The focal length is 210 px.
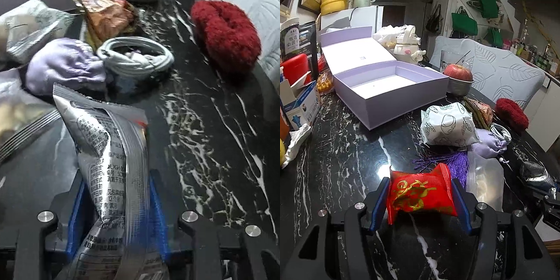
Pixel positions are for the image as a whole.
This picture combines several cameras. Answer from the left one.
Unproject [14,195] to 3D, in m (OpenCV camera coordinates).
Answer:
(-0.080, 0.038, 0.118)

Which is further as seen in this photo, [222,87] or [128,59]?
[222,87]

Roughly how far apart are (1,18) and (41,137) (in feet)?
0.413

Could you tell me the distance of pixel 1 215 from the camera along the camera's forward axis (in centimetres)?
10.9

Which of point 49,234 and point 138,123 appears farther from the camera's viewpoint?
point 138,123

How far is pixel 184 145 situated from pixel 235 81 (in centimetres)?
10.1

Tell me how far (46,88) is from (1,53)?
0.072 meters

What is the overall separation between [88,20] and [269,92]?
0.646ft

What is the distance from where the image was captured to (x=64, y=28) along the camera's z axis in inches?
6.94

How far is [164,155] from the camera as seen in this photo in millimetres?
145

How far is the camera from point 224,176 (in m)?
0.139

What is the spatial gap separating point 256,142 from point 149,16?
21.4 cm

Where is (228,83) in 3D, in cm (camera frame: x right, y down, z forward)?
(8.8, -5.4, 19.2)

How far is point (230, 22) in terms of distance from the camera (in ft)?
0.615

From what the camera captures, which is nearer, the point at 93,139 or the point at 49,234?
the point at 49,234

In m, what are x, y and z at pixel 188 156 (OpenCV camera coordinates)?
(0.034, 0.012, 0.146)

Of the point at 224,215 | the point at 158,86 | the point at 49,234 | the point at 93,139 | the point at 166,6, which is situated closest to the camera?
the point at 49,234

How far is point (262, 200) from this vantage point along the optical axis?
0.131 m

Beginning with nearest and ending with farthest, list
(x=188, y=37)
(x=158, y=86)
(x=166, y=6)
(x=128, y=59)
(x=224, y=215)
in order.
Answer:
1. (x=224, y=215)
2. (x=128, y=59)
3. (x=158, y=86)
4. (x=188, y=37)
5. (x=166, y=6)

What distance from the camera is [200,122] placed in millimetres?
163

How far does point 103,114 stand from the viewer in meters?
0.105

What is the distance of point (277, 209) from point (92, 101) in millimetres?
146

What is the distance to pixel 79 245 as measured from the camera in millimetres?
74
